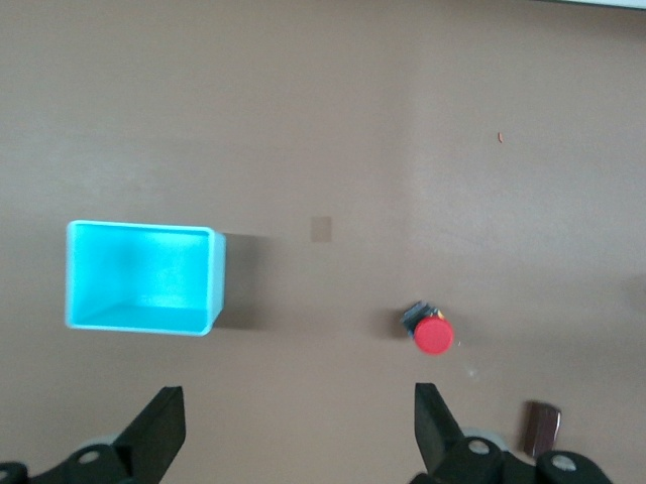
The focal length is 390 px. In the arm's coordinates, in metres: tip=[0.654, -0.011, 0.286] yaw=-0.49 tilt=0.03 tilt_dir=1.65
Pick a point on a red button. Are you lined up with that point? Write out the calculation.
Red button: at (434, 332)
Going straight down, the gripper lands at: (321, 284)
Error right in the image ≈ 0.111 m
Error up in the image ≈ -0.037 m
Image right, in the arm's axes = (cos(yaw), sin(yaw)) = (cos(-0.49), sin(-0.49)) = (0.882, -0.471)
Image up, in the arm's axes = (-sin(yaw), cos(yaw)) = (0.471, 0.882)
Move = error right · image right + error up · image up = 0.111 · (0.882, -0.471) + (-0.037) · (0.471, 0.882) = (0.080, -0.085) m
New position = tip + move = (0.654, -0.011) + (0.080, -0.085) = (0.734, -0.096) m
Distance to move = √(0.080² + (-0.085)²) = 0.117 m
Lined up (within 0.02 m)? 0.117 ≥ 0.02, so no
